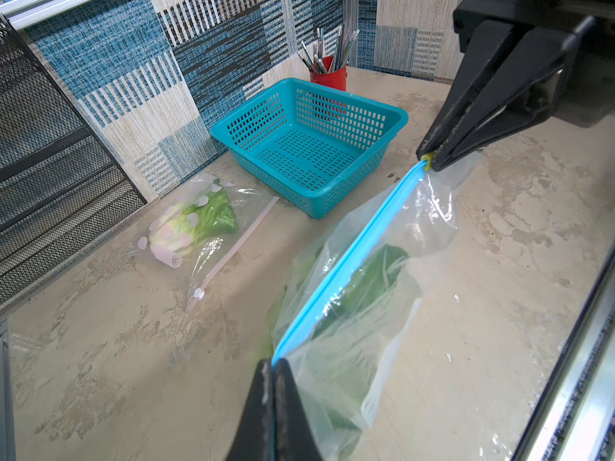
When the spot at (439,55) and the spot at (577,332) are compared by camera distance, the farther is the spot at (439,55).
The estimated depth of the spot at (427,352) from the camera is 360mm.
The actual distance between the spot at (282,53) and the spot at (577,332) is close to 775mm.
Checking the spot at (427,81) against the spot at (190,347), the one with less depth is the spot at (190,347).
